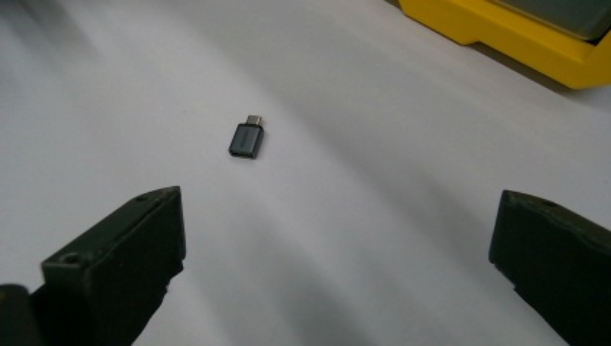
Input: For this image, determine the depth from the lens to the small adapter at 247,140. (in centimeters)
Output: 16.9 centimeters
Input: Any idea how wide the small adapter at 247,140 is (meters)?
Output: 0.015 meters
